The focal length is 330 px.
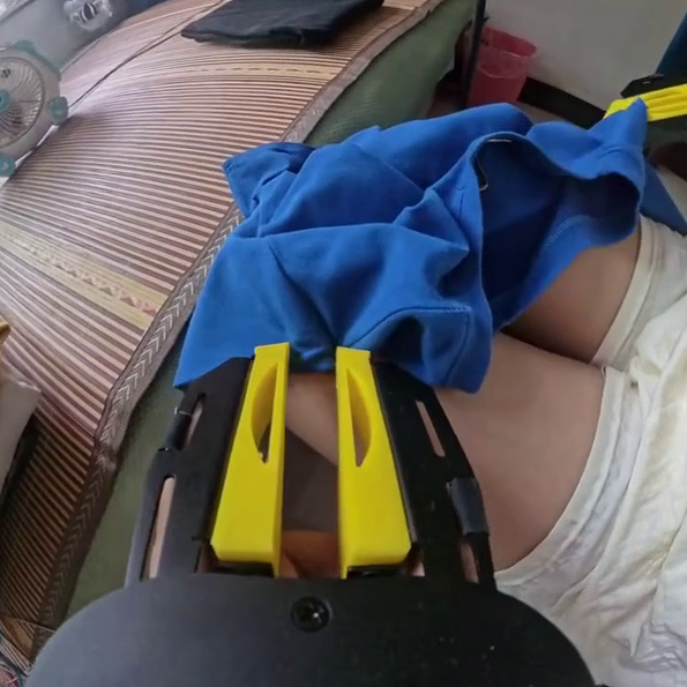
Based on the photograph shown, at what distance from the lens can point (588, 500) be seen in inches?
7.97

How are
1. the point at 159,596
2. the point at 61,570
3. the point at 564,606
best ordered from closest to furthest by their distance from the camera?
the point at 159,596 < the point at 564,606 < the point at 61,570

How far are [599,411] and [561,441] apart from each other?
5.7 cm

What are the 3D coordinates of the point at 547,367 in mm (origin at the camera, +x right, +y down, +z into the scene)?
(196, 20, 278)

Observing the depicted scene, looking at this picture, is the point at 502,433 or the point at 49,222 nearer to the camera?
the point at 502,433

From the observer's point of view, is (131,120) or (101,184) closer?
(101,184)

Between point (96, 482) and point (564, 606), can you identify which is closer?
point (564, 606)

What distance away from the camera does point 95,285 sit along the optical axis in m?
0.37

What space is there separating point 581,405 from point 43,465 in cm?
63.8

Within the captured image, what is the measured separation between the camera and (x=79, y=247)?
0.40m

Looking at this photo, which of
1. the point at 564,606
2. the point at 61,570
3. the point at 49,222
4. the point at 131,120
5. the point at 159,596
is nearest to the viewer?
the point at 159,596

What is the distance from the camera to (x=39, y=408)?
0.32 meters

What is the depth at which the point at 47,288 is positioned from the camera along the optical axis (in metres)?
0.37

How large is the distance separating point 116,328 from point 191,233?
0.16 metres

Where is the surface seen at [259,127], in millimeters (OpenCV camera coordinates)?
(-131, -358, 462)

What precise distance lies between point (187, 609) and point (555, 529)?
277 millimetres

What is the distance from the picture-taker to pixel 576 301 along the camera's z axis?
0.30 m

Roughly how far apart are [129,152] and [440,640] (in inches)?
28.74

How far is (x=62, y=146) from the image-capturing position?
21.23 inches

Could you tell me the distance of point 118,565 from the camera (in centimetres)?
27.9

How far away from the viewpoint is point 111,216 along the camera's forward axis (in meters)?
0.42

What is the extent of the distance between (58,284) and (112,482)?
1.033 ft

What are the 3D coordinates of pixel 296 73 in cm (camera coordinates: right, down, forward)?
(-8.0, -53.2, 51.3)
